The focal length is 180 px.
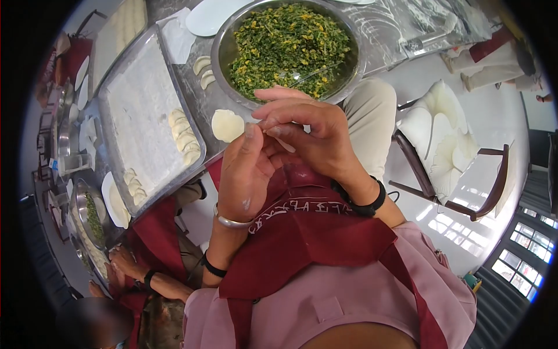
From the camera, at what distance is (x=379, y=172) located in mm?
411

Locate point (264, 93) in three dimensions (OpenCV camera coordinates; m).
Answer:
(-0.033, -0.097, 0.196)

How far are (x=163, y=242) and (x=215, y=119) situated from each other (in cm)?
49.2

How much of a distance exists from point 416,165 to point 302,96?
0.590 m

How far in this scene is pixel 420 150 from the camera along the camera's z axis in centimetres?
50.3

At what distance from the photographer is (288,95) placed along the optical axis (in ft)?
0.648

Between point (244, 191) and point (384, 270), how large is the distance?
0.601 ft

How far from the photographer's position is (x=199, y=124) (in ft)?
1.184

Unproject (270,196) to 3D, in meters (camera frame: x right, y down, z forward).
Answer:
(-0.049, 0.052, 0.417)

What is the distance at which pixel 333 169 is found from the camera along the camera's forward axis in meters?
0.203

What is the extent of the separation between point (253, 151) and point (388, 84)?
0.371 metres

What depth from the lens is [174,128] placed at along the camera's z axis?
1.094ft

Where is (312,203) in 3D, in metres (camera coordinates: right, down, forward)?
(0.039, 0.054, 0.331)

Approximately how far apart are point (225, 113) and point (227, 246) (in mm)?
270

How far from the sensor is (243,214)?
0.206 meters

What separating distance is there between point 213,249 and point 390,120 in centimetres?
44.5

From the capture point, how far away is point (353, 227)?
0.776 ft

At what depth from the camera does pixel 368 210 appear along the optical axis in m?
0.252
